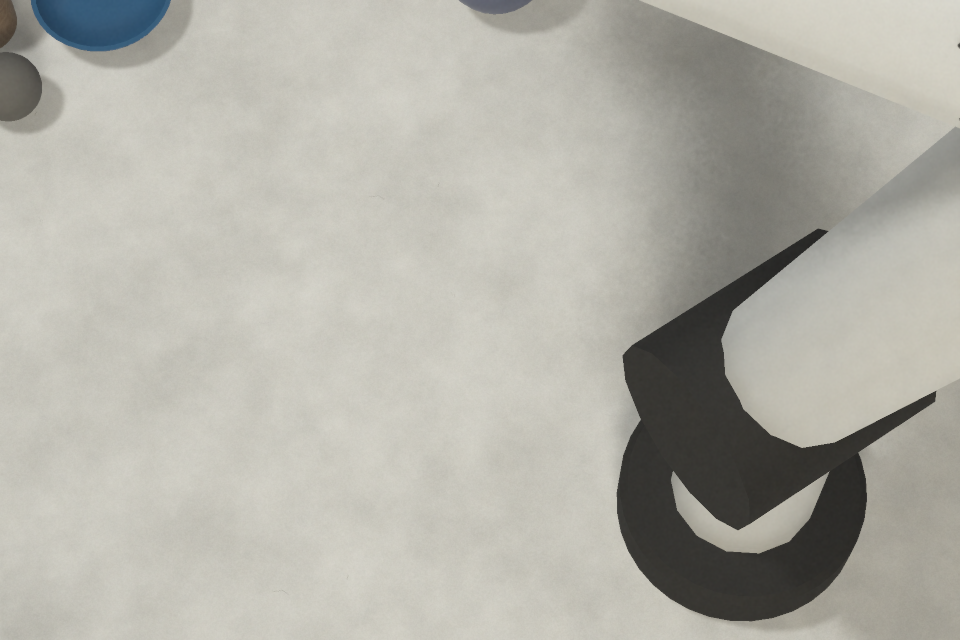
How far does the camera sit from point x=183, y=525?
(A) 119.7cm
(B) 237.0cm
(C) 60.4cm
A
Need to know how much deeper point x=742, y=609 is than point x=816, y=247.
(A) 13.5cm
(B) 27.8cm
B
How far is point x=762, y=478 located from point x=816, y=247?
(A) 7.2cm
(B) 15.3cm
B
